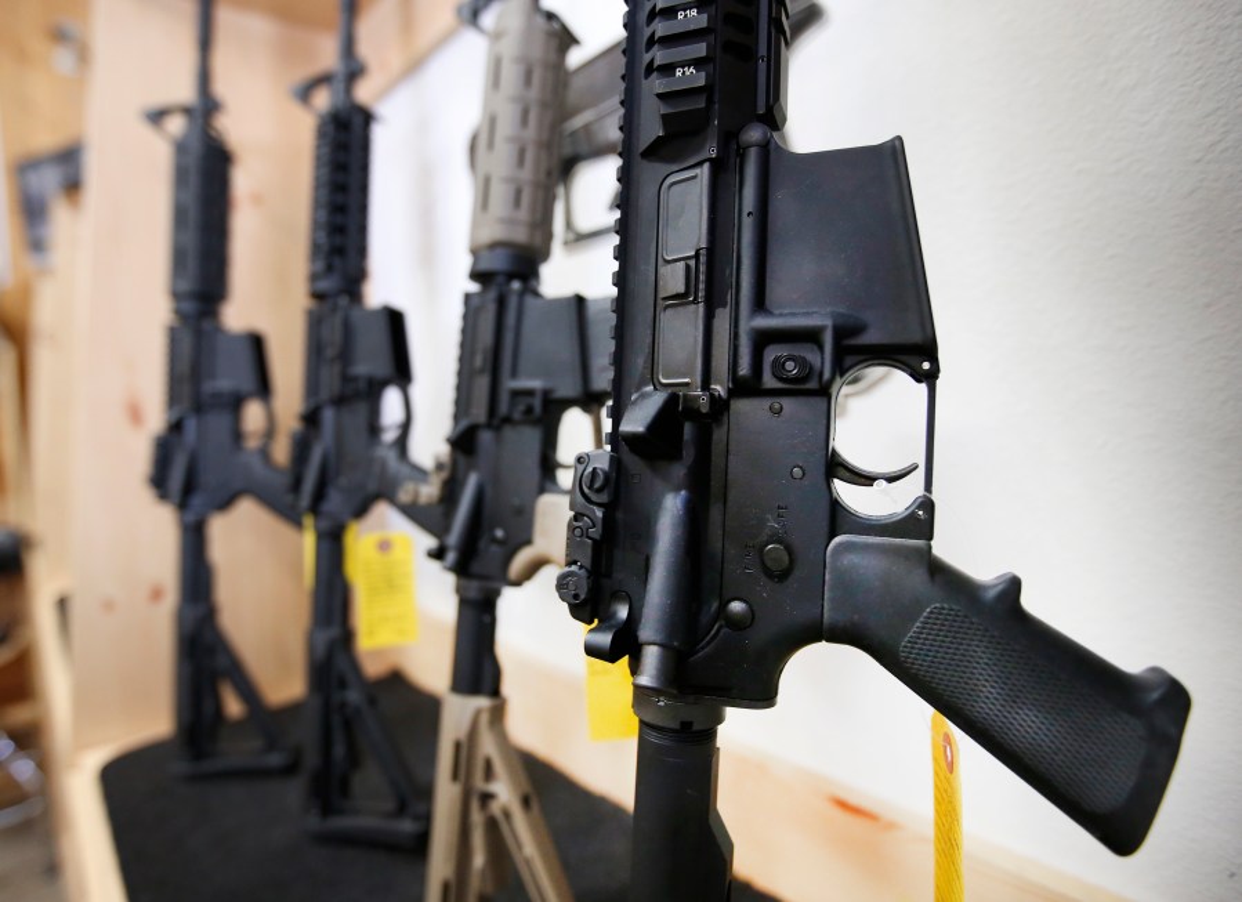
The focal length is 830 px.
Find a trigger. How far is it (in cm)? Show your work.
Location: (862, 474)
Edge pixels: (829, 468), (913, 471)
Span in pixels = sqrt((913 - 829)^2 + (471 - 468)^2) = 84 px
Actual span ≈ 2.4 cm
Depth = focal length * actual span / span in pixels = 830 * 2.4 / 84 = 23.7 cm
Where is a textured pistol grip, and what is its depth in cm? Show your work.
Location: (1011, 683)
Edge pixels: (829, 550), (1163, 790)
Span in pixels = sqrt((1163 - 829)^2 + (790 - 550)^2) = 411 px
Actual span ≈ 10.6 cm
Depth = focal length * actual span / span in pixels = 830 * 10.6 / 411 = 21.4 cm
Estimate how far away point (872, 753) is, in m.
0.33
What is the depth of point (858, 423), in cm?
33.6
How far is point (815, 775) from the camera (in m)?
0.34
